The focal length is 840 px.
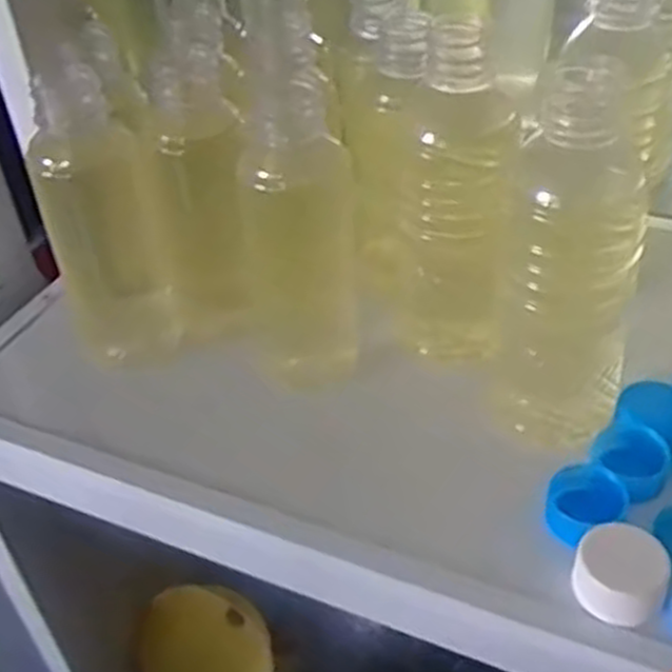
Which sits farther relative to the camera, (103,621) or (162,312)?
(103,621)

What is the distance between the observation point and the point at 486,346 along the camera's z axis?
421 mm

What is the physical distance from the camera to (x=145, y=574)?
2.047 ft

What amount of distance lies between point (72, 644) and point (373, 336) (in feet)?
1.237

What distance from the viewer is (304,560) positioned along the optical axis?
352mm

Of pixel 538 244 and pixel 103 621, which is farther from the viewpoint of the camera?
pixel 103 621

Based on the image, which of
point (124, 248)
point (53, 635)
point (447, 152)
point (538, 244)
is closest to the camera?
point (538, 244)

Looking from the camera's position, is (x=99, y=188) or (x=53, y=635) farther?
(x=53, y=635)

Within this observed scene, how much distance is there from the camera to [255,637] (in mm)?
700

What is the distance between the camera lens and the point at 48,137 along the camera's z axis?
0.365 meters

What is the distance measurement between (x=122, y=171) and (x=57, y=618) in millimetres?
389

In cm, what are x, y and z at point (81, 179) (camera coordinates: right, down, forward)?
(-11.2, -6.9, 37.1)

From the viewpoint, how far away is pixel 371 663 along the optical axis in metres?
0.529

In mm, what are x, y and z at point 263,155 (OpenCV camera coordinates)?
(-32, -80, 369)

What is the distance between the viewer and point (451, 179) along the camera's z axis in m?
0.373

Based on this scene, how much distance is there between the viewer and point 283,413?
0.407 meters

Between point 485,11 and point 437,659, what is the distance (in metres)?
0.407

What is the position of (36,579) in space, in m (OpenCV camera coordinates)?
(-0.204, 0.166, 0.582)

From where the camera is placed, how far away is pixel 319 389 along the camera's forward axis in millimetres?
420

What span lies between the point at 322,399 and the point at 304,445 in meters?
0.024

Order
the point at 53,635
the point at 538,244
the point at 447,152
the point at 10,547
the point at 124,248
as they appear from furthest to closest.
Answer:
the point at 53,635 > the point at 10,547 > the point at 124,248 > the point at 447,152 > the point at 538,244

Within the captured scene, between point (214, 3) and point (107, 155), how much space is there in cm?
13.5

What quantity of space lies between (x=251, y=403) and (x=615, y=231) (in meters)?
0.189
